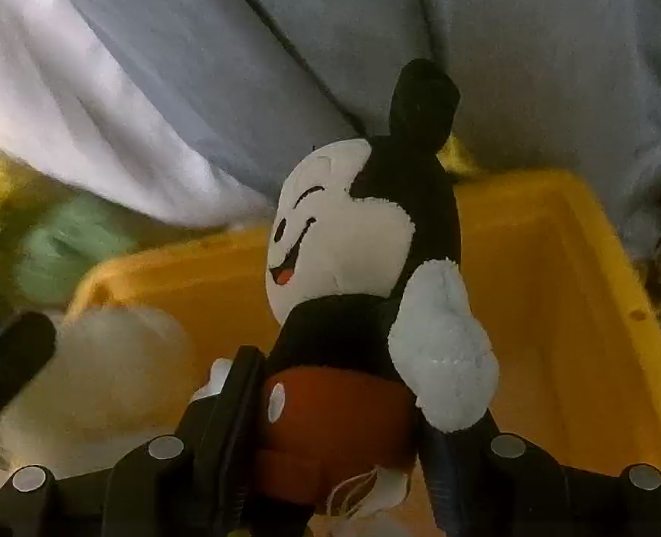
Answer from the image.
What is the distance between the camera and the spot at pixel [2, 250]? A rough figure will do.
26 centimetres
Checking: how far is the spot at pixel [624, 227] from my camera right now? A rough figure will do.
31 centimetres
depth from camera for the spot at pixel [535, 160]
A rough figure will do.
22 centimetres
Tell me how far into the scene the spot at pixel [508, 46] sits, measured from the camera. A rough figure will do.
17 centimetres
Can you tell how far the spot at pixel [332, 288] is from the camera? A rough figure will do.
11 centimetres
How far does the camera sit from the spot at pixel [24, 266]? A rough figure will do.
26 centimetres
